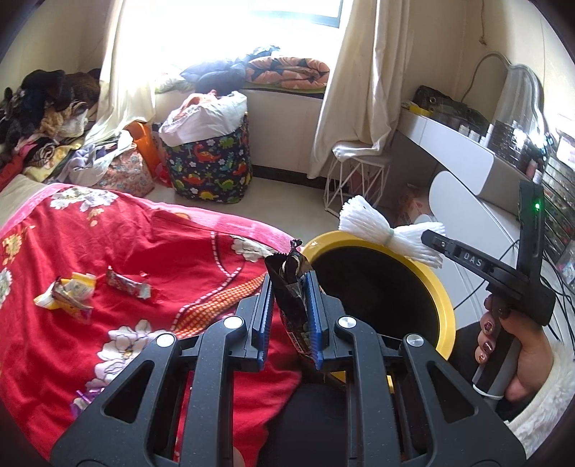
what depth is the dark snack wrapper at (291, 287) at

10.3cm.

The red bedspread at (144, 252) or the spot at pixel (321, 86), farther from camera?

The spot at pixel (321, 86).

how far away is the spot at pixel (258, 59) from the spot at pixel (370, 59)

71.4cm.

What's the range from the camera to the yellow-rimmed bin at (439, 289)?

30.2cm.

